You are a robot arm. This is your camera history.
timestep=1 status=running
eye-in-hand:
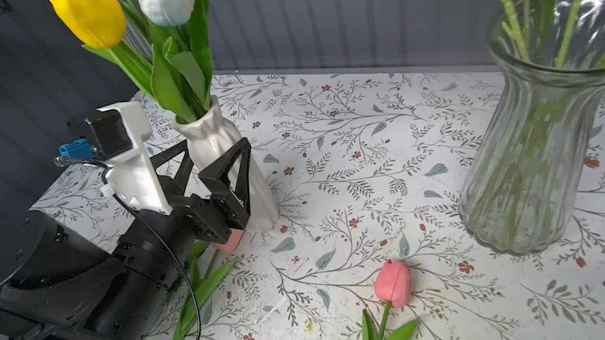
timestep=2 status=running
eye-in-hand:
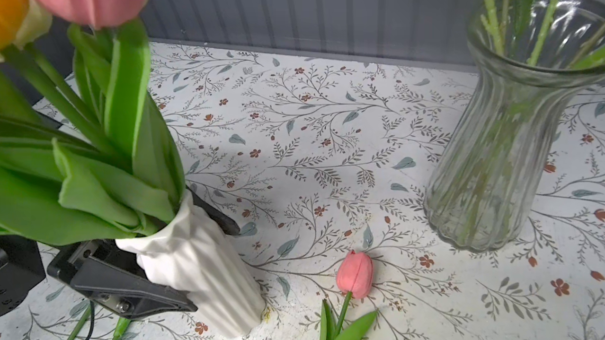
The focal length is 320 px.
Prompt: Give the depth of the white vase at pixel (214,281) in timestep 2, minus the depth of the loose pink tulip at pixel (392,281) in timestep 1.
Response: -2.6 in

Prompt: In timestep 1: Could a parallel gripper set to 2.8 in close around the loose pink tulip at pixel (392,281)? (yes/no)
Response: yes

